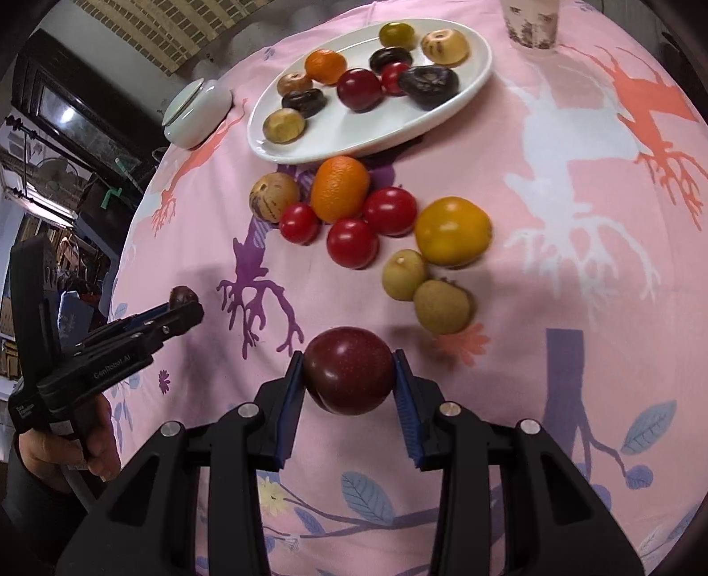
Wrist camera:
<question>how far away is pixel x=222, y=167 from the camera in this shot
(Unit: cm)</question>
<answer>29.2 cm</answer>
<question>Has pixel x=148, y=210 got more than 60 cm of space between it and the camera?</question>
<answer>no</answer>
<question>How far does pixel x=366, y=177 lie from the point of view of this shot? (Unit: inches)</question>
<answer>6.4 in</answer>
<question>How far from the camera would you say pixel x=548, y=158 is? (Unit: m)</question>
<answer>0.134 m</answer>
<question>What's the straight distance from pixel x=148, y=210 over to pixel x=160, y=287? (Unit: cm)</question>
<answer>21.0 cm</answer>
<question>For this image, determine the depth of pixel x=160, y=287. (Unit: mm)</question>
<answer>287 mm</answer>
